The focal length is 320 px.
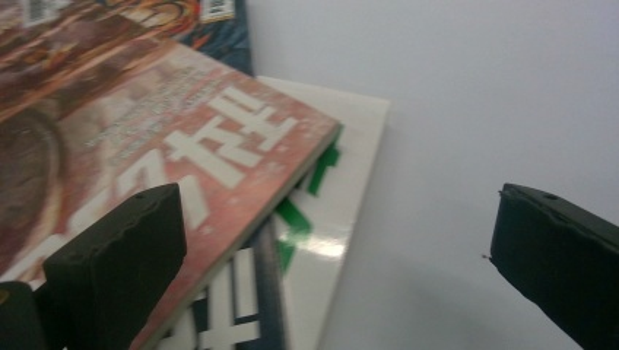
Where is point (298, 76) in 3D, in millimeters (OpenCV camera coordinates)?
(-6, -59, 190)

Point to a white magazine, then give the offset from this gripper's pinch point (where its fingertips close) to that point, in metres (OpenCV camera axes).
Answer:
(343, 191), offset (0.005, 0.000, 0.014)

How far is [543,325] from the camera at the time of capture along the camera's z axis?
0.112 metres

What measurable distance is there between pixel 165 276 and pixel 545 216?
0.086 meters

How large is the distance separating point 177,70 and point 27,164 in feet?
0.241

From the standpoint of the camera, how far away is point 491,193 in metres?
0.140

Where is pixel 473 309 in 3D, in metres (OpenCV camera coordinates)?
(0.061, 0.050, 0.116)

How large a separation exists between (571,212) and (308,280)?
76 millimetres

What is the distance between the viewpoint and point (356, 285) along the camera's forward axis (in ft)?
0.409

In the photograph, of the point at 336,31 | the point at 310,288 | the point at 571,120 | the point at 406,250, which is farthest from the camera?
the point at 336,31

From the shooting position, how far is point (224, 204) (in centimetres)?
11.2

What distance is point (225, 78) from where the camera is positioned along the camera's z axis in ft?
0.482

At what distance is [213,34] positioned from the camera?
0.178m

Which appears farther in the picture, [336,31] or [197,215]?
[336,31]

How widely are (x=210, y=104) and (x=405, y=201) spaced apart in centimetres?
9.6

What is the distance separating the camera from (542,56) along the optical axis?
0.591ft

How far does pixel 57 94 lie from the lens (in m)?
0.151

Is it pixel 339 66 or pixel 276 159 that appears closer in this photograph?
pixel 276 159
